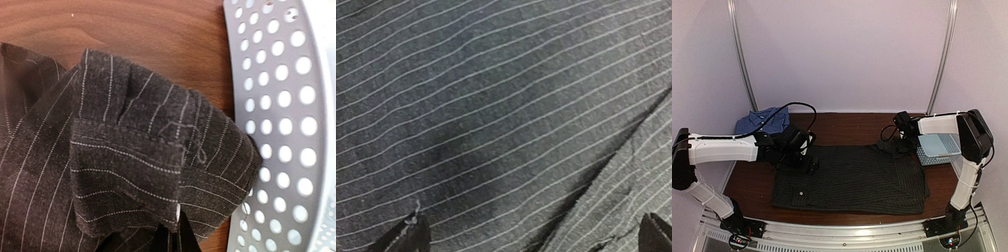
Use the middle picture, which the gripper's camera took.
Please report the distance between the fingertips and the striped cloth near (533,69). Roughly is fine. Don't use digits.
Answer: Twelve centimetres.
